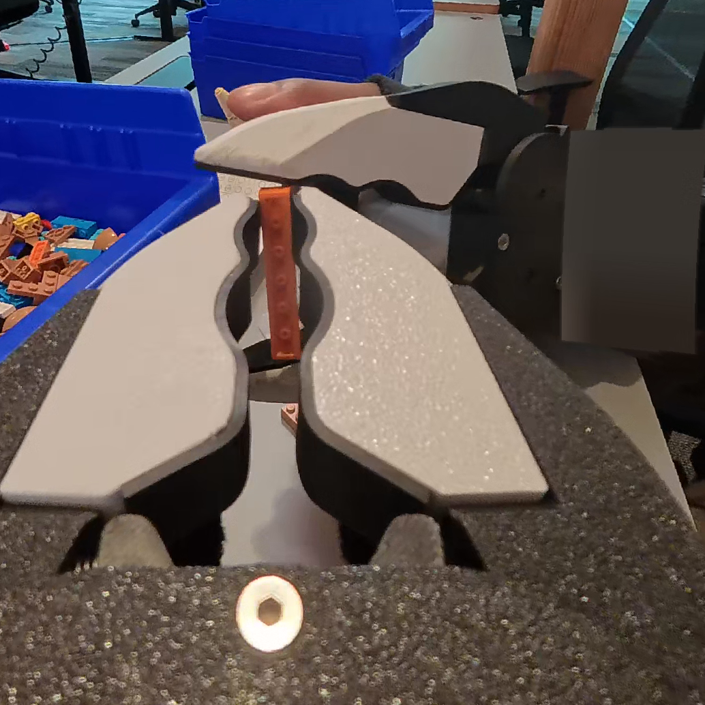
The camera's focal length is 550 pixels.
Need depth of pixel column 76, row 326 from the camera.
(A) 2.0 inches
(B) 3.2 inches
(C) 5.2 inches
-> (B)
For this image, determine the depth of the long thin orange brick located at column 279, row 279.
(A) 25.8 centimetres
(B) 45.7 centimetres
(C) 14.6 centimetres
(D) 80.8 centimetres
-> (C)
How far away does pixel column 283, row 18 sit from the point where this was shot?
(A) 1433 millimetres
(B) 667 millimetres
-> (B)
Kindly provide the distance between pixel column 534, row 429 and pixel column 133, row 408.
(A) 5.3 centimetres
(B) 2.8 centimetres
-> (A)
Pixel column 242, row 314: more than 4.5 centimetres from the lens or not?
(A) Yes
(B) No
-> (A)
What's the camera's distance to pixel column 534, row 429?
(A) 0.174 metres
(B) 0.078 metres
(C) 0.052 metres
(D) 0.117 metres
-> (B)
